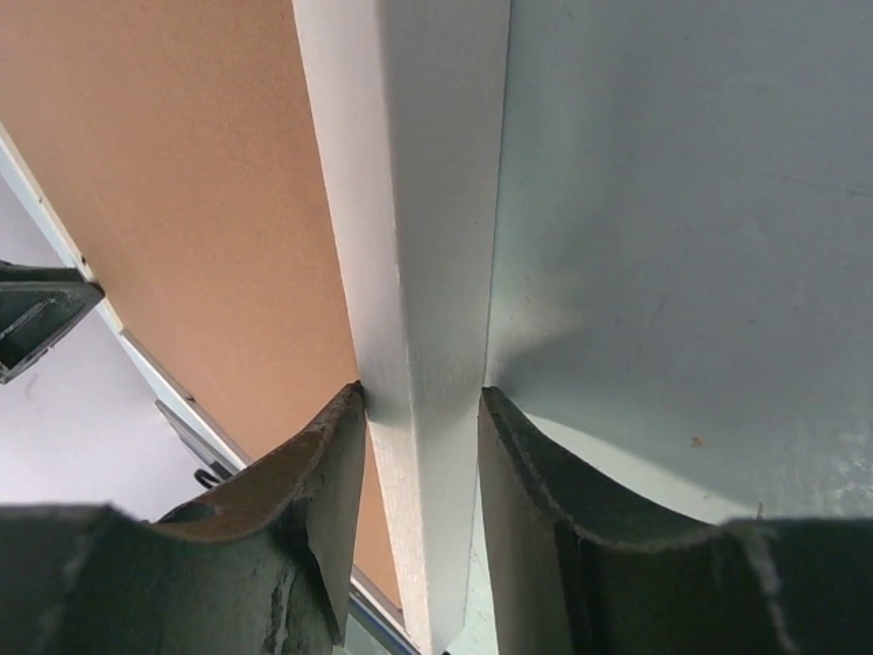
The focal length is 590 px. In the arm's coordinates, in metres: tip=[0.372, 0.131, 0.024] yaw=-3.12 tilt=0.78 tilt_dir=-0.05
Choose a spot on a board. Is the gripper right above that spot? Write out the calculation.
Board: at (158, 178)
Where the gripper would land: (421, 394)
Gap right in the image ≈ -0.144 m
Gap up in the image ≈ -0.005 m (measured in the arm's xy plane; from this camera angle, the point appears above the landing spot)
Image right, in the arm's axes = (cos(yaw), sin(yaw)) = (cos(-3.12), sin(-3.12)) = (-1.000, -0.022)
Image up, in the arm's axes = (-sin(yaw), cos(yaw)) = (0.022, -1.000)
Move = gap right × image right + gap up × image up = -0.144 × (-1.000, -0.022) + (-0.005) × (0.022, -1.000) = (0.144, 0.008) m
Goal = tip + move = (0.372, 0.131) + (0.144, 0.008) = (0.516, 0.139) m
Length of the move = √(0.144² + 0.008²) = 0.144 m
Lined up (within 0.02 m)? 0.144 ≥ 0.02, so no
